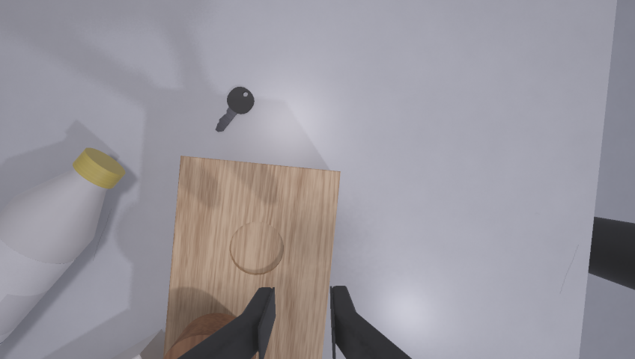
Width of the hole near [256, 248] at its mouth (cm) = 3.2
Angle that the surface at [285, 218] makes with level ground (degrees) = 0
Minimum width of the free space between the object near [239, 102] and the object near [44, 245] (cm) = 7.2
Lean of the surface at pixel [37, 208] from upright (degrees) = 66
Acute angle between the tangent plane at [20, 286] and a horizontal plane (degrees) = 46
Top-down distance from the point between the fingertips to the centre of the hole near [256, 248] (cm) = 2.9
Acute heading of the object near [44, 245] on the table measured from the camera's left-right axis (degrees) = 49
